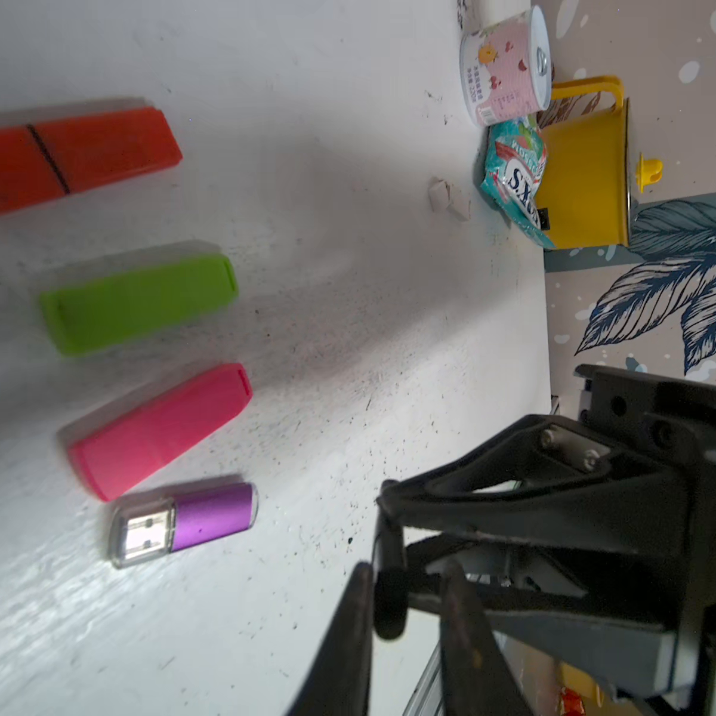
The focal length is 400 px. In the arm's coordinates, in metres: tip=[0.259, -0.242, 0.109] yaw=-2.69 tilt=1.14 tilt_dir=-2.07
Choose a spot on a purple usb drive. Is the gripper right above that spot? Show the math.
Purple usb drive: pixel (208, 517)
Where the gripper would land: (189, 520)
Offset right in the image ≈ 0.008 m
Offset up in the image ≈ 0.000 m
Image right, in the arm's axes = (cos(yaw), sin(yaw)) = (cos(-2.69), sin(-2.69)) = (-0.900, -0.436)
Image up, in the arm's axes = (-sin(yaw), cos(yaw)) = (0.436, -0.900)
Move = offset right × image right + offset up × image up = 0.008 × (-0.900, -0.436) + 0.000 × (0.436, -0.900) = (-0.007, -0.003) m
Goal = tip + move = (0.259, -0.242) + (-0.007, -0.003) = (0.252, -0.245) m
Distance to move = √((-0.007)² + (-0.003)²) = 0.008 m
Lined up (within 0.02 m)? 0.008 < 0.02, so yes
